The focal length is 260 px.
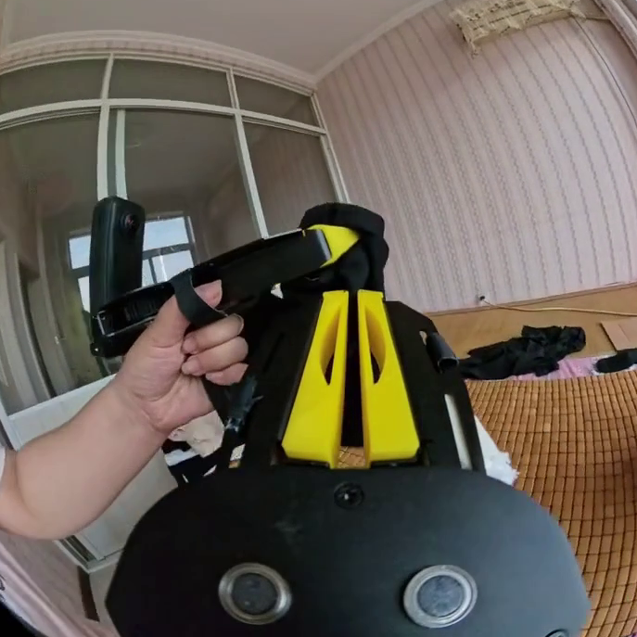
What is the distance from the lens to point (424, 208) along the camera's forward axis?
189.0cm

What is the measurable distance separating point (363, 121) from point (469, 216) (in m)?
1.278

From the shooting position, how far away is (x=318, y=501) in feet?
0.154

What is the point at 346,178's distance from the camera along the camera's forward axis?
226.6 cm

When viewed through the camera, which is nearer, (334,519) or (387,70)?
(334,519)

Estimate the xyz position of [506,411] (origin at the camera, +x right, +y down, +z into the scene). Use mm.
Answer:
(675, 359, 774)

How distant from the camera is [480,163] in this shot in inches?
56.91

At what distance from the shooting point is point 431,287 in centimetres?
211.3

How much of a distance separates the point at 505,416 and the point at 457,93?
2131 mm

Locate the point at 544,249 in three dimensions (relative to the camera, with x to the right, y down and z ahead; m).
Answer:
(1.603, -0.454, 1.374)

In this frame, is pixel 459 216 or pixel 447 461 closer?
pixel 447 461

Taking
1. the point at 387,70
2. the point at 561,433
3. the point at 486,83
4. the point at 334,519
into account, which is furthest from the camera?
the point at 387,70

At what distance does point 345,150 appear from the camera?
2140mm

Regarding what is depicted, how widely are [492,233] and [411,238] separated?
2.273ft

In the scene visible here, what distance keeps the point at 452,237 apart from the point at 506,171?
668 mm

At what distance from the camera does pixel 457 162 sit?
1555 mm

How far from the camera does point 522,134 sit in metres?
1.145

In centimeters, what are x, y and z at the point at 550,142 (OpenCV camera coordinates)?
(153.6, -114.8, 103.6)

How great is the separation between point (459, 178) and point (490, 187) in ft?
0.811

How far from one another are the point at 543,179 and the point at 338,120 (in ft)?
6.185

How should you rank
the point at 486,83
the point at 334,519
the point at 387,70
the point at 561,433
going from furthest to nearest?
the point at 387,70 > the point at 486,83 > the point at 561,433 > the point at 334,519

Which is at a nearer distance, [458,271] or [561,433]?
[561,433]

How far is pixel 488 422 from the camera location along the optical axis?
30.36 inches
